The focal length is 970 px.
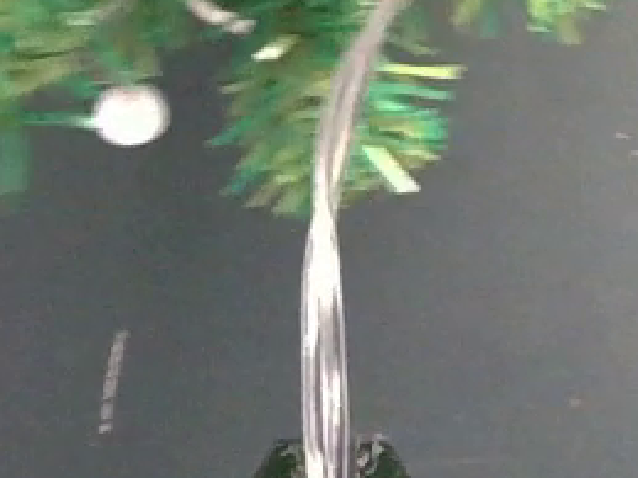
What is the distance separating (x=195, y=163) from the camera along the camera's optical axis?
1.236 ft

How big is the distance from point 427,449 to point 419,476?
1.1 cm

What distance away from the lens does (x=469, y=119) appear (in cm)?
34.9

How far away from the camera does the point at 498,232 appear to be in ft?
1.15

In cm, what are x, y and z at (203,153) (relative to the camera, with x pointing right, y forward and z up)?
(-4.5, 37.5, 3.3)

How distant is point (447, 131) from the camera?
35.1 cm

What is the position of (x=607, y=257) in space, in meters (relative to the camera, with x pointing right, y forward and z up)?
(0.102, 0.342, -0.006)

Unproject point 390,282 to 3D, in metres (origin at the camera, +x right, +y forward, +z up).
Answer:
(0.027, 0.362, -0.015)

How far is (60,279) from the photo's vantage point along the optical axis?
1.296 feet

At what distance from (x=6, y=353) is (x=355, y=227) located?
15.7 cm

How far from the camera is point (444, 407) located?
0.36 m

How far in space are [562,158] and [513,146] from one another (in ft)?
0.06

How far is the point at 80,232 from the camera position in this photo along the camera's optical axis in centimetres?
39.1

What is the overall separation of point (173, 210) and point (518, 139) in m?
0.14

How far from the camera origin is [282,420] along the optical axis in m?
0.38

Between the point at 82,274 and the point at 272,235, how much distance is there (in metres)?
0.08

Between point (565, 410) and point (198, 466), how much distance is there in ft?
0.47

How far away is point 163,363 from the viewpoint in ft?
1.27
